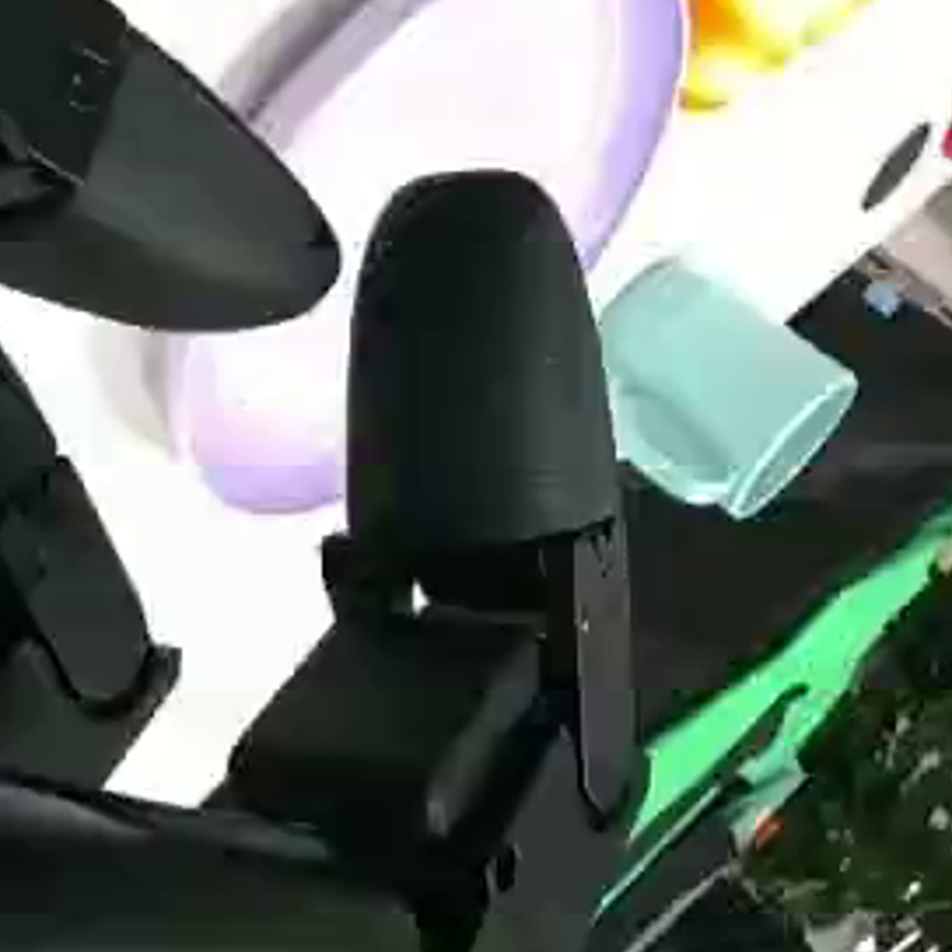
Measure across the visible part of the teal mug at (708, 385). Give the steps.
Real size ≈ 8.2 cm
Endpoints: (647, 475), (758, 314)
Size in the image = √((758 − 647)² + (475 − 314)²) = 196 px
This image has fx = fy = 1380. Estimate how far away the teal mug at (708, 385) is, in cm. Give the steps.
Distance from the camera = focal length × real size / size in the image = 1380 × 8.2 / 196 = 57.7 cm
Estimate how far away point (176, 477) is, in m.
0.42
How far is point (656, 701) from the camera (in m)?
1.03
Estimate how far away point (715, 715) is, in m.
1.08
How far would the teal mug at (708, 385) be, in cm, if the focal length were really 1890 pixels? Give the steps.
Distance from the camera = focal length × real size / size in the image = 1890 × 8.2 / 196 = 79.1 cm
